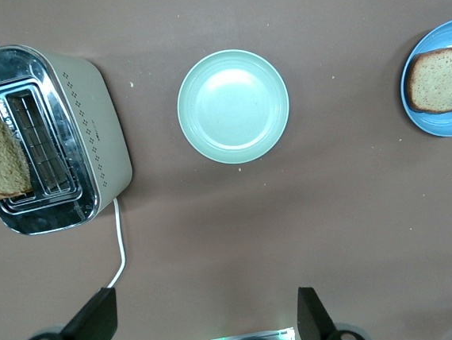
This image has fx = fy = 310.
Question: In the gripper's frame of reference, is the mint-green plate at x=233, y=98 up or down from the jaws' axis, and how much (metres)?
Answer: It's 0.169 m up.

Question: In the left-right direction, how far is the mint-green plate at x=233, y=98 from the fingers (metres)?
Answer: Around 0.020 m right.

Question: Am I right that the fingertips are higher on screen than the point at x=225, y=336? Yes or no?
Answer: Yes.

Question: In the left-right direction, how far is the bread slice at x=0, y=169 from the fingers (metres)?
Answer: Around 0.287 m left.

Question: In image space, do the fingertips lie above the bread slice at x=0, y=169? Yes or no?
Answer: No.

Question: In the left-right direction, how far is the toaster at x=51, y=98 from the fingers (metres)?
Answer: Around 0.214 m left.

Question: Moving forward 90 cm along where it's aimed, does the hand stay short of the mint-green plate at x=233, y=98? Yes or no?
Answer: No

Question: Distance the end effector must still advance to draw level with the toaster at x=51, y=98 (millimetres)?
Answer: Still 237 mm.

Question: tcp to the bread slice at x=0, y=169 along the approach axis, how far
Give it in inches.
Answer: The bread slice at x=0, y=169 is 9.3 in ahead.

